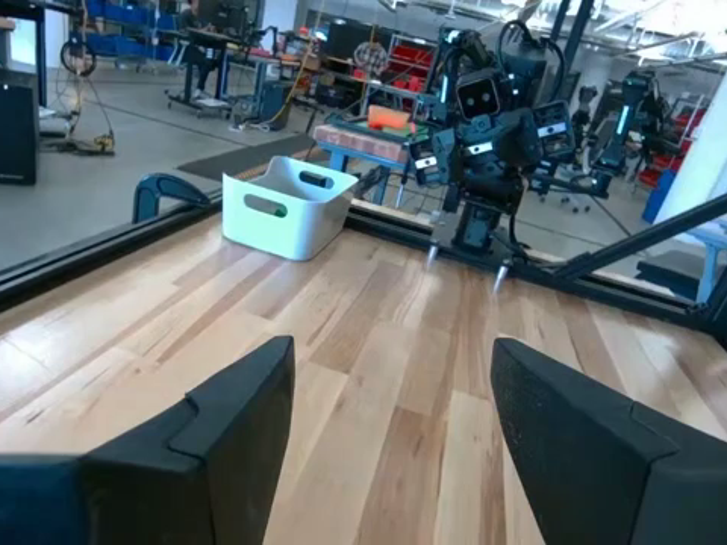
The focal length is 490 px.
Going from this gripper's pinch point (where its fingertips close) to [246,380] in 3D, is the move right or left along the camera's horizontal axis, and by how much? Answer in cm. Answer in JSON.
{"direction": "left", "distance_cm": 2.8}

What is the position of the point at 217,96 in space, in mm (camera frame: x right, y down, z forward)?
(-1773, -2135, 5919)

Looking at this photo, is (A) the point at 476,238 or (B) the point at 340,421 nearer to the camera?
(B) the point at 340,421

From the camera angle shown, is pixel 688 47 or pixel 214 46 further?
pixel 214 46

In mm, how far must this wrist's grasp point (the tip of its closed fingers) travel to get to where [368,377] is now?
321

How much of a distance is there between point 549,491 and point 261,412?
0.05 m

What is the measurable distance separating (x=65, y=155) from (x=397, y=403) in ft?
13.81

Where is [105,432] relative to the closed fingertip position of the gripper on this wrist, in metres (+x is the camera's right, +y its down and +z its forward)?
(-0.172, 0.081, 0.195)

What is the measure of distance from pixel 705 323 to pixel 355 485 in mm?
642

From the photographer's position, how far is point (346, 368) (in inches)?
16.91

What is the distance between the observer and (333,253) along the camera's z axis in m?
0.67

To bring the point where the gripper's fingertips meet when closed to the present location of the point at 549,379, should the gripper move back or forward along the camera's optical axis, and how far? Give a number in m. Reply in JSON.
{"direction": "back", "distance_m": 0.026}

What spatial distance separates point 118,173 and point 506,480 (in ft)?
13.03

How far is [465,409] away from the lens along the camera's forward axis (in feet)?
1.35

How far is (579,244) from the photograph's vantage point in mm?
3664

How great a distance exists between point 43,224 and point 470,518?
116.10 inches

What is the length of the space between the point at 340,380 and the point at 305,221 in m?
0.24

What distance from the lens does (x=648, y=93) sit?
1.79 metres

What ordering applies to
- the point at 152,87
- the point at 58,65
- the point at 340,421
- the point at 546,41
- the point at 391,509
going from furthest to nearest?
the point at 152,87
the point at 58,65
the point at 546,41
the point at 340,421
the point at 391,509

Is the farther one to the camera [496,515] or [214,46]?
[214,46]

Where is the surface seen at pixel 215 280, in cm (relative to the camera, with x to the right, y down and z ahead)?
(-15.7, 0.9, 52.0)

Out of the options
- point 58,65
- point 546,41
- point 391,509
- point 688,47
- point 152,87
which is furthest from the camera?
point 152,87

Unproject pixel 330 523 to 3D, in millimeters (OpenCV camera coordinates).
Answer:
(-19, 146, 282)

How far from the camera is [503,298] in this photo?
657 mm

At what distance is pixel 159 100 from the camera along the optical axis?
19.857 ft

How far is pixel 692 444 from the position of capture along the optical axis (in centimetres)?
6.3

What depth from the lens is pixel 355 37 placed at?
4483 mm
